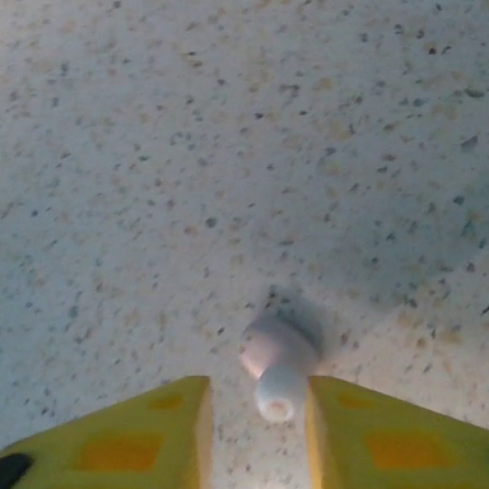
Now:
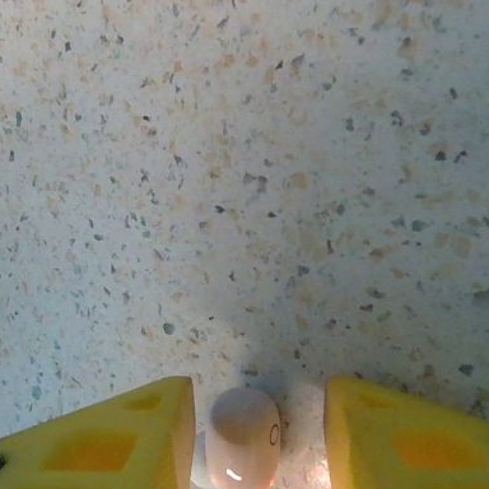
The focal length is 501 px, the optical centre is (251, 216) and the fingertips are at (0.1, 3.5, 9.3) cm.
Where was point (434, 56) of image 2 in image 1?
out of view
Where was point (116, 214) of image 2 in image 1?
[162, 135]
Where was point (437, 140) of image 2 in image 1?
[429, 41]
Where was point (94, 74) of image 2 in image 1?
[143, 24]
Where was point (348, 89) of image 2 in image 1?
[362, 13]
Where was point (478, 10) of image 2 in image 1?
out of view
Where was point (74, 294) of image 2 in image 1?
[117, 213]
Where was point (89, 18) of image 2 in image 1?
out of view
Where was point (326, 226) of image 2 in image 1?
[348, 114]
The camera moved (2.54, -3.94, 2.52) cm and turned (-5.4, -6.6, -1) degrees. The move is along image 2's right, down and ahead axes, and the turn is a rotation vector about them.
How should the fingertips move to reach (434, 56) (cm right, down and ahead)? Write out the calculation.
Same point in image 1: out of view, so can't triangulate
Depth: about 8.3 cm
Right of the camera = (x - centre x) * depth / focal length = (434 - 251) * 8.3 / 501 = 3.0 cm
Down from the camera = (y - centre y) * depth / focal length = (56 - 216) * 8.3 / 501 = -2.7 cm
From the fingertips = (right, down, depth) - fingertips = (3.0, -2.7, 8.3) - (0.1, 3.5, 9.3) = (2.9, -6.2, -1.0) cm
Is that point where the fingertips would close? no
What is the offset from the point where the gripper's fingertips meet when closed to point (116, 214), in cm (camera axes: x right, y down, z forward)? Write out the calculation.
Same point in image 1: (162, 135)
Lens distortion: small
With the camera's turn undone = (162, 135) rotated by (5.4, 6.6, 1) degrees = (221, 86)
Disparity in y = 86 - 214 = -128 px
Pixels from centre = 86 - 216 = -130 px
Depth = (focal length * move down - pixels from centre * move ahead) / disparity = (501 * (-3.94) - (-130) * 2.52) / (-128) = (-1973.94 - (-327.6)) / (-128) = -1646.34 / (-128) = 12.9 cm
Right of the camera = (x - centre x) * depth / focal length = (116 - 251) * 12.9 / 501 = -3.5 cm
Down from the camera = (y - centre y) * depth / focal length = (214 - 216) * 12.9 / 501 = -0.1 cm
From the fingertips = (right, down, depth) - fingertips = (-3.5, -0.1, 12.9) - (0.1, 3.5, 9.3) = (-3.6, -3.6, 3.6) cm
Is that point where the fingertips would close? no
